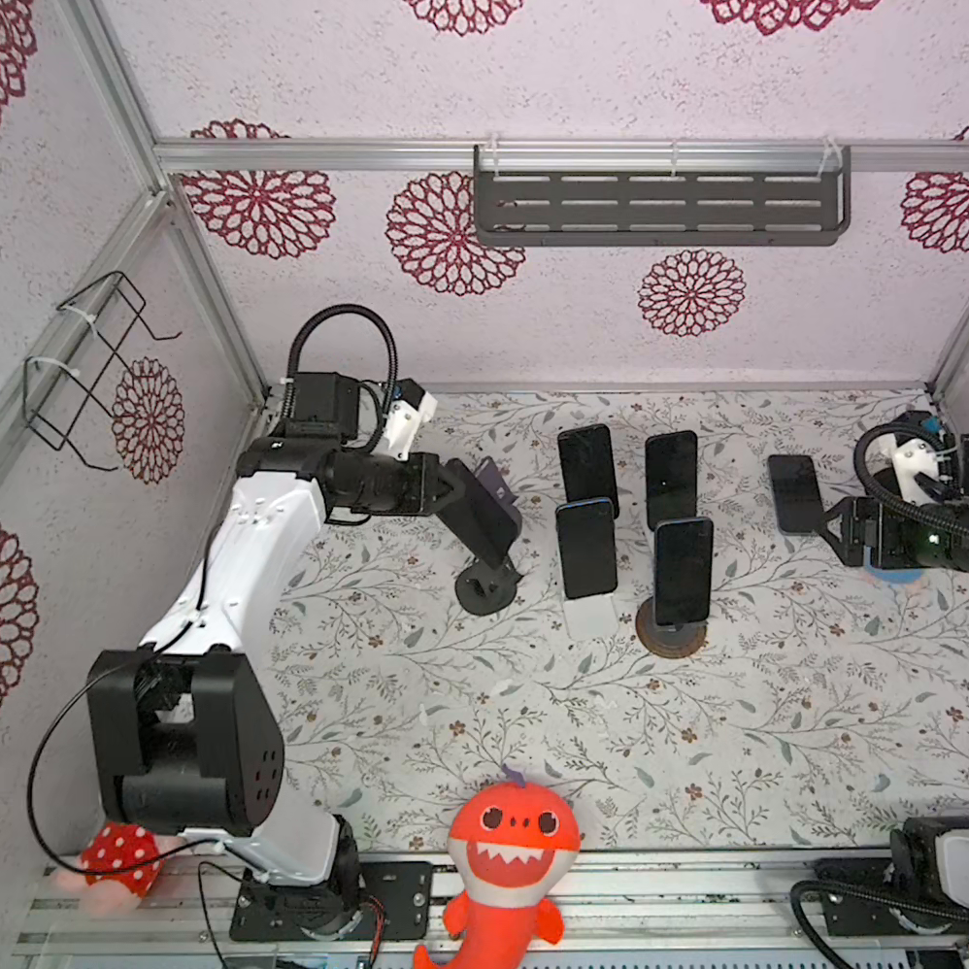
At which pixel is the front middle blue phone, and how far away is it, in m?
(586, 529), 0.880 m
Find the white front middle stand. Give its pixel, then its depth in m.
(592, 618), 0.958 m
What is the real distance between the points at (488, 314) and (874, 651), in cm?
75.2
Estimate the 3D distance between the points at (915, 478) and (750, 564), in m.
0.386
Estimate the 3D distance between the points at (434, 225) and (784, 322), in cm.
58.2
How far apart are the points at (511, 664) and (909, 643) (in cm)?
52.1
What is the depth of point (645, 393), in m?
1.255
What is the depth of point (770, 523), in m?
1.066
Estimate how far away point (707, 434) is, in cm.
117.6
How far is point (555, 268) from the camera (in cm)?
111.3
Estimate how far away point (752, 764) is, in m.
0.846
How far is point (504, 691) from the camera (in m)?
0.905
